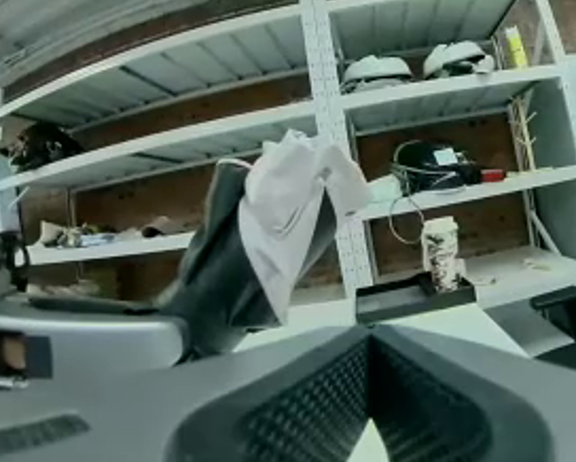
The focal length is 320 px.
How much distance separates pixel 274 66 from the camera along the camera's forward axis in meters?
1.691

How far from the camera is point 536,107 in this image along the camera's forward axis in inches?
43.39

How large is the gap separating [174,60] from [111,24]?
4.202 feet

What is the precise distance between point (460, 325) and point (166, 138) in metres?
1.259

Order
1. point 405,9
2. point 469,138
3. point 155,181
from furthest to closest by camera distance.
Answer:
point 155,181, point 469,138, point 405,9

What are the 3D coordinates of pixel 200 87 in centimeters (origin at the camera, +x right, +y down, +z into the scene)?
(-57.2, -85.0, 188.4)

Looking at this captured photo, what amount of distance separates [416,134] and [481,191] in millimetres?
748

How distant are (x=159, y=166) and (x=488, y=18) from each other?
6.651ft

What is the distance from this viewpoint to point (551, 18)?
31.95 inches

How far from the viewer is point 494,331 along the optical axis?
53.4 centimetres

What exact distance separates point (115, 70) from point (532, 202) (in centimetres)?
231.2

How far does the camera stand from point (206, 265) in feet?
0.601

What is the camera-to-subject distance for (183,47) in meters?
1.357

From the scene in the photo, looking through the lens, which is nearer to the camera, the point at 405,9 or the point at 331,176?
the point at 331,176

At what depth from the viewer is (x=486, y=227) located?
5.161 feet

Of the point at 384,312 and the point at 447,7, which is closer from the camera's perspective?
the point at 384,312

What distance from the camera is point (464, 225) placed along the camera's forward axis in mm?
1612

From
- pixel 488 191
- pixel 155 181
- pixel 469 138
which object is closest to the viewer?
pixel 488 191

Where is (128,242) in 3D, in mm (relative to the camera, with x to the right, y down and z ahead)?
(-683, 62, 1387)

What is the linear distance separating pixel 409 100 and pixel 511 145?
32.98 inches

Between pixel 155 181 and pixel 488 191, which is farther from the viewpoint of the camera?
pixel 155 181

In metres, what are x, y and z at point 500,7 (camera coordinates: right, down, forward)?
(0.951, -1.042, 1.035)

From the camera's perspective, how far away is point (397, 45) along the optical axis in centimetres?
148.1
